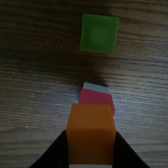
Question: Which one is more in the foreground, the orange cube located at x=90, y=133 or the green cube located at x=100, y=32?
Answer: The orange cube

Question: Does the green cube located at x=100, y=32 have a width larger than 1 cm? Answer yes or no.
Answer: Yes

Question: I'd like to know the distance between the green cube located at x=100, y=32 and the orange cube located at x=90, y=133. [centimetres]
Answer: About 6.9 cm

